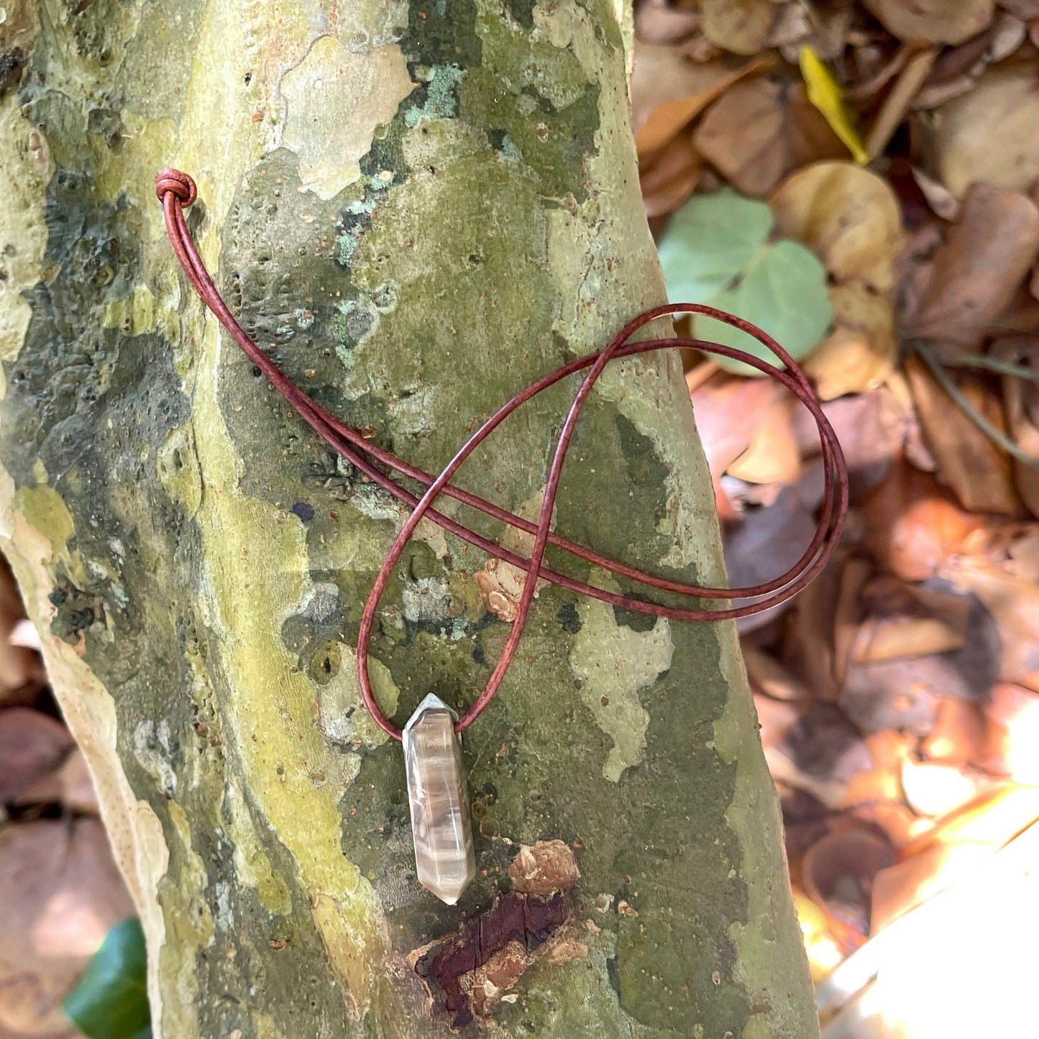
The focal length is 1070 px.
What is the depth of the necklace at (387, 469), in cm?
18.5
